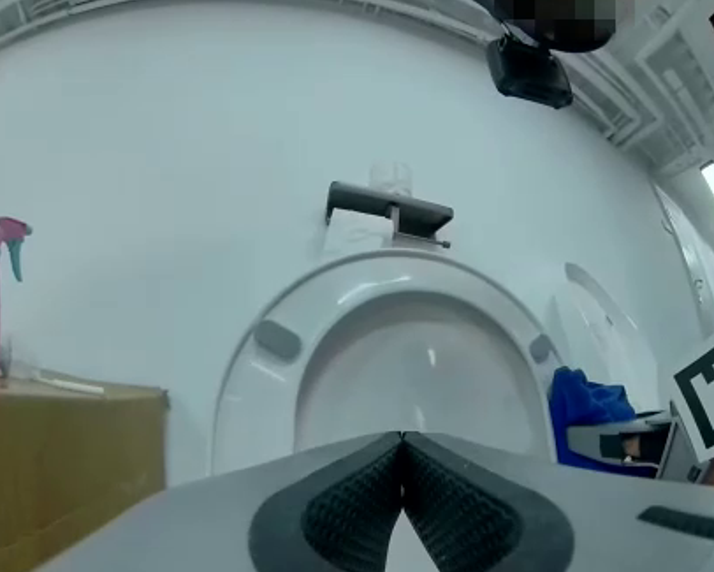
Comparing pixel (565, 379) with pixel (377, 76), the nearer to the camera is pixel (565, 379).
The distance between the lens and pixel (539, 410) is 8.8 inches.
The depth at pixel (294, 145) is 28.4 inches.
In the comparison between pixel (539, 166) and pixel (609, 326), the closer to the camera is pixel (609, 326).
Pixel (588, 148) lies at roughly 53.5 inches from the camera.
